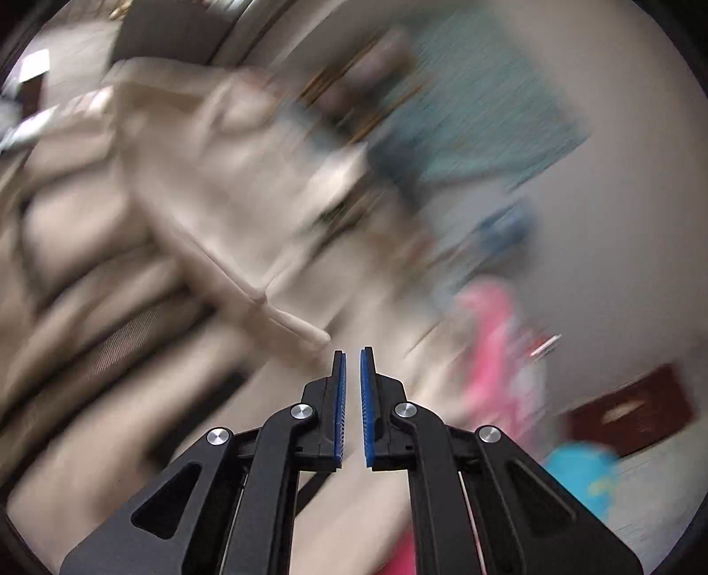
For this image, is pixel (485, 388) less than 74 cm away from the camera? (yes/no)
yes
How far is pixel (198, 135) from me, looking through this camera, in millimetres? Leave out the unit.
225
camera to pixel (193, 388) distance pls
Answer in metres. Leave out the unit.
0.154
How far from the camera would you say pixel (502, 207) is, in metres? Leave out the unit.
1.662
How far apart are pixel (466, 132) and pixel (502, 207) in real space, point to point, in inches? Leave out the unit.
23.1
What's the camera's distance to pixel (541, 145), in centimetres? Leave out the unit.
129.4
